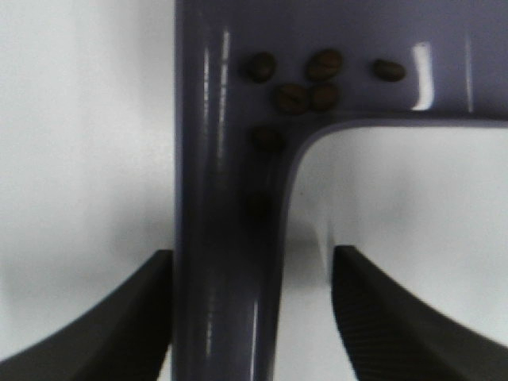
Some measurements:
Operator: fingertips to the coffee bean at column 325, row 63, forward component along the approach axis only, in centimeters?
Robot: 1.9 cm along the approach axis.
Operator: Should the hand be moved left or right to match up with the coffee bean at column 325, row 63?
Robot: Right for the coffee bean at column 325, row 63.
